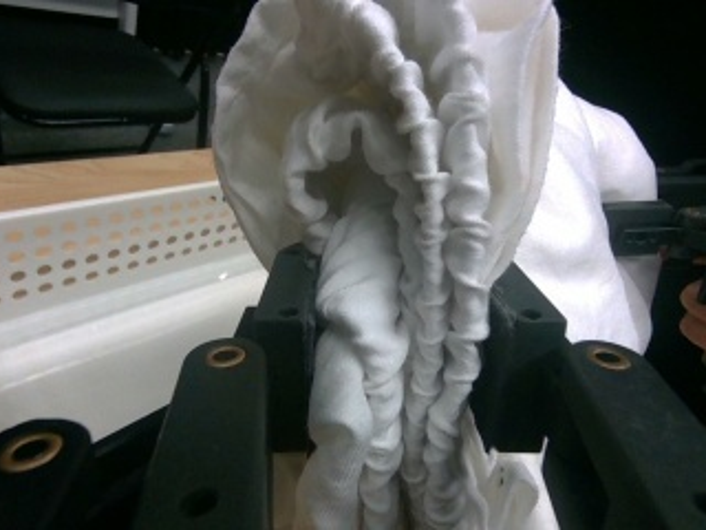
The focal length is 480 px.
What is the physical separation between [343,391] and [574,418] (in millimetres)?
34

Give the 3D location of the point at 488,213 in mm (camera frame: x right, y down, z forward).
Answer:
(22, -8, 79)

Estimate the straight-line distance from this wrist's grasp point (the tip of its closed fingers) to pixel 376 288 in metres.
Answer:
0.032

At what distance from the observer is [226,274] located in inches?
16.12

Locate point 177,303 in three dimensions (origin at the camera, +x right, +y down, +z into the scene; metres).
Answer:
(-0.136, 0.030, 0.368)

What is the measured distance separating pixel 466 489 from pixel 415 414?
0.015 metres

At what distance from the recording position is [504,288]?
82mm

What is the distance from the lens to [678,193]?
0.234 metres

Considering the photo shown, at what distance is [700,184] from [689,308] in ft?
0.215

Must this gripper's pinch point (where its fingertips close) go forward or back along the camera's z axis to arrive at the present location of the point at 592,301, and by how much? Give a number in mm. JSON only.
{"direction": "forward", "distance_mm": 50}

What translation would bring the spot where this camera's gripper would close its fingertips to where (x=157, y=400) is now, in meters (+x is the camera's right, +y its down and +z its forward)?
(-0.133, 0.080, 0.191)

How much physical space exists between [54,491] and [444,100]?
70mm

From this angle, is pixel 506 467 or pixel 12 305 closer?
pixel 506 467

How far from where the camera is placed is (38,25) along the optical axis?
0.999 metres

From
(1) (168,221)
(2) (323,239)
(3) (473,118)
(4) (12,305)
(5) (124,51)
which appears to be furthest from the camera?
(5) (124,51)

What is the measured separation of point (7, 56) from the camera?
858mm

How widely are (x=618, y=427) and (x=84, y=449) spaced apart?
0.062 meters

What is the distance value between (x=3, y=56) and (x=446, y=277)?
1.082 meters

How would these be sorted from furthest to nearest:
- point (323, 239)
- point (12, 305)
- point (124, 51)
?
point (124, 51)
point (12, 305)
point (323, 239)

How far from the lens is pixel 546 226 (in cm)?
15.7

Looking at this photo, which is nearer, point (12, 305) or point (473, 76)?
point (473, 76)

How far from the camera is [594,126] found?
8.14 inches

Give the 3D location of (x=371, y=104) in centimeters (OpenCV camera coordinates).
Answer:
(0.3, -2.7, 8.1)

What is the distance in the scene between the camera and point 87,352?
0.311m

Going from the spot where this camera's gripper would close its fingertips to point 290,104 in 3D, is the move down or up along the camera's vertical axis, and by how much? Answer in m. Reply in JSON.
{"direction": "up", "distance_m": 0.038}

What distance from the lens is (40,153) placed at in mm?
1290
